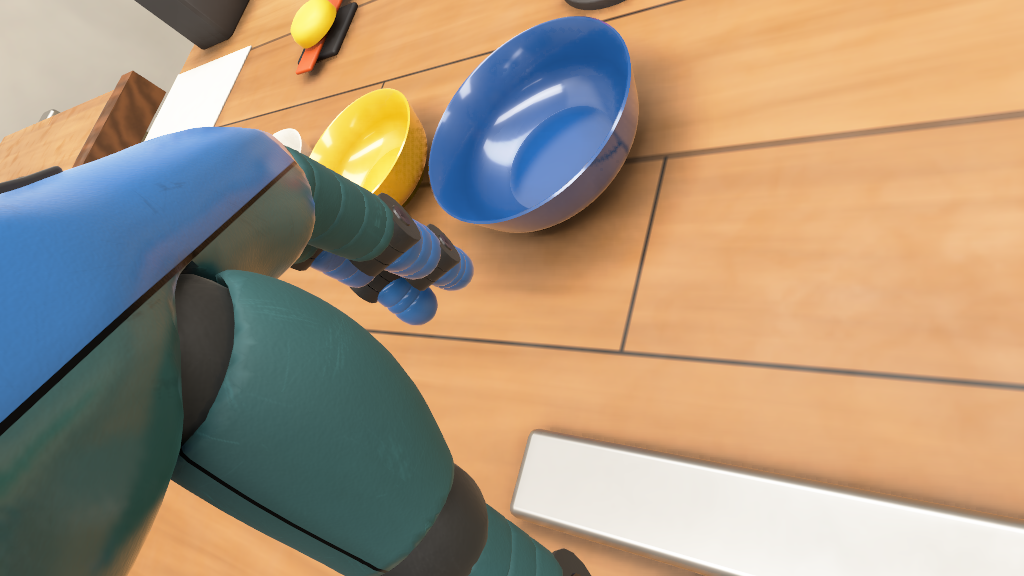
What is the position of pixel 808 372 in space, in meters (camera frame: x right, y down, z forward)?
(0.139, 0.040, 0.316)

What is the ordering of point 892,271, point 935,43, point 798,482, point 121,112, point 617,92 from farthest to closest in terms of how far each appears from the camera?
point 121,112 → point 617,92 → point 935,43 → point 892,271 → point 798,482

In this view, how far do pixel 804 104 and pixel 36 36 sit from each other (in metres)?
2.172

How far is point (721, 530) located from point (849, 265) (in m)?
0.141

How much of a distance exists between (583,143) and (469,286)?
0.127 meters

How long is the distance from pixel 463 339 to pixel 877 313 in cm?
25.1

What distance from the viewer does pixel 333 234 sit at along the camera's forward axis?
0.149 metres

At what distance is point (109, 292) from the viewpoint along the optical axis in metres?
0.068

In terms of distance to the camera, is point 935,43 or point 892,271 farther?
point 935,43

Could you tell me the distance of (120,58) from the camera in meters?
2.021

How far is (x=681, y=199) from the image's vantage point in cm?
39.9

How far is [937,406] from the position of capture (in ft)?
0.918

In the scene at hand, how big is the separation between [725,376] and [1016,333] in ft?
0.395

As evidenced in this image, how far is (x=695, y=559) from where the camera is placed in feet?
0.974

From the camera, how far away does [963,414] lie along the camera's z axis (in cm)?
27.3

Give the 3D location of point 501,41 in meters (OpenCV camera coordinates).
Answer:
(-0.009, -0.212, 0.579)

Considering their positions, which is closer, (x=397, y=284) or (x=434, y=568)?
(x=434, y=568)

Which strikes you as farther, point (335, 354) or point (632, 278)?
point (632, 278)

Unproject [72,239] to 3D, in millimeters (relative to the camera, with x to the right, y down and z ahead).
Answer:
(-45, -5, 69)

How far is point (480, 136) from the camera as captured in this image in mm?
498

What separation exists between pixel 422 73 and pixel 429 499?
591 millimetres

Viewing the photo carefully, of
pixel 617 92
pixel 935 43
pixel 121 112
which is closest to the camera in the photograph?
pixel 935 43

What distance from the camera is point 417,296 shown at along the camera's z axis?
21.1cm
